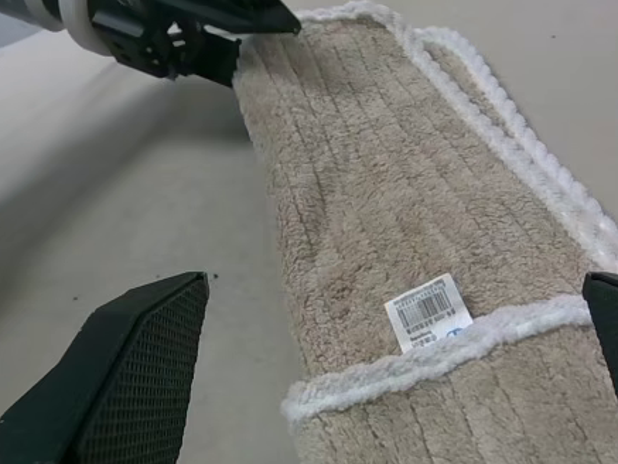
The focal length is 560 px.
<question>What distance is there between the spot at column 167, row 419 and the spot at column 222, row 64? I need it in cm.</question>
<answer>25.8 cm</answer>
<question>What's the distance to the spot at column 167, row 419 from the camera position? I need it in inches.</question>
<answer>3.2 in</answer>
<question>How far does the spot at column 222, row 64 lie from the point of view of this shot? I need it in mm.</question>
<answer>308 mm</answer>
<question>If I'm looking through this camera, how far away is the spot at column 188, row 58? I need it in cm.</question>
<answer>30.3 cm</answer>
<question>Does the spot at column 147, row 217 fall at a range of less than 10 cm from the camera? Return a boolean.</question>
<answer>False</answer>
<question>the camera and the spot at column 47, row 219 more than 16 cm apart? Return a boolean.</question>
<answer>True</answer>
